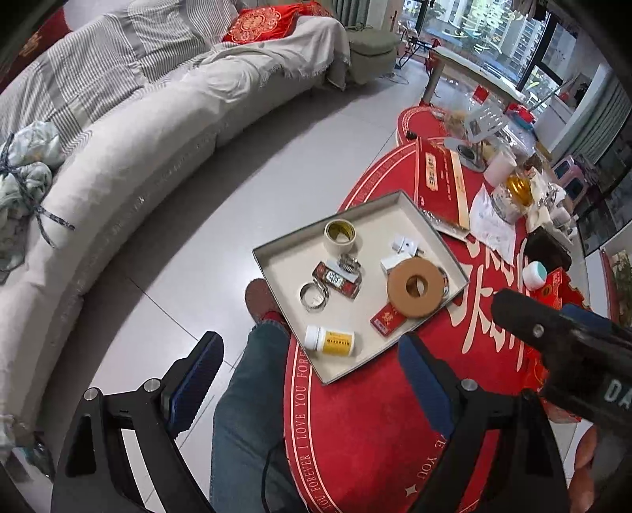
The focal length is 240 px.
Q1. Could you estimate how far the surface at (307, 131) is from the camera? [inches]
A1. 45.7

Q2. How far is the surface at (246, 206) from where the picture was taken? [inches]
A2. 36.5

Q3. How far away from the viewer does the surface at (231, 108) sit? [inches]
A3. 28.4

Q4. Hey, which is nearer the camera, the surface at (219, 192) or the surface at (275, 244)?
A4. surface at (275, 244)

